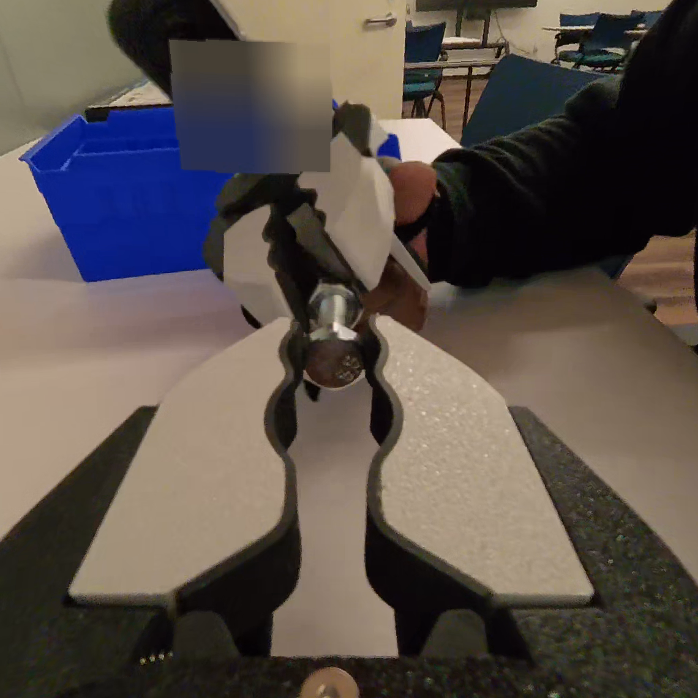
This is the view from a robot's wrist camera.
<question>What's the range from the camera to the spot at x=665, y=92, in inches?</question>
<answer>14</answer>
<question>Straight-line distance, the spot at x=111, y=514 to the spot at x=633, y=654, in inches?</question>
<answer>3</answer>
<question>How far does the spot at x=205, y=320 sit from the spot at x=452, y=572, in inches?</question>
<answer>12</answer>
